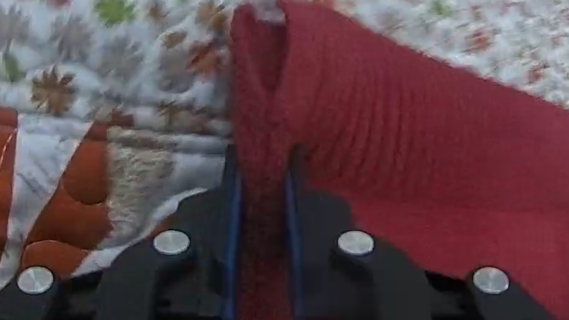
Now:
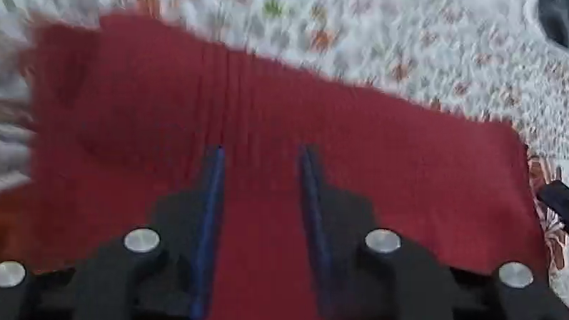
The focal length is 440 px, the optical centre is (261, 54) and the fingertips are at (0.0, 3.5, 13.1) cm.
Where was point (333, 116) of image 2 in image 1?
[486, 118]
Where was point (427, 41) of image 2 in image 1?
[555, 43]
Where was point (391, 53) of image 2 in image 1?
[528, 55]
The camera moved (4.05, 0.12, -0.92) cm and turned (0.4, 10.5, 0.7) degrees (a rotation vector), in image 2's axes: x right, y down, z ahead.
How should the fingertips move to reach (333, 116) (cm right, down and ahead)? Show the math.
Same point in image 1: (486, 118)
Lens distortion: too large to triangulate
Depth: about 22.9 cm
Right of the camera = (x - centre x) * depth / focal length = (333 - 261) * 22.9 / 440 = 3.7 cm
Down from the camera = (y - centre y) * depth / focal length = (116 - 54) * 22.9 / 440 = 3.2 cm
From the fingertips = (right, down, depth) - fingertips = (3.7, 3.2, 22.9) - (0.0, 3.5, 13.1) = (3.7, -0.3, 9.8) cm
Would closing now pinch that exact spot? no
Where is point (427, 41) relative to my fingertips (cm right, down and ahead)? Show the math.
Same point in image 1: (555, 43)
Lens distortion: too large to triangulate
Depth: about 33.4 cm
Right of the camera: about 13.4 cm
Down from the camera: about -1.0 cm
From the fingertips = (right, down, depth) - fingertips = (13.4, -1.0, 33.4) - (0.0, 3.5, 13.1) = (13.4, -4.5, 20.3) cm
Would closing now pinch that exact spot? no
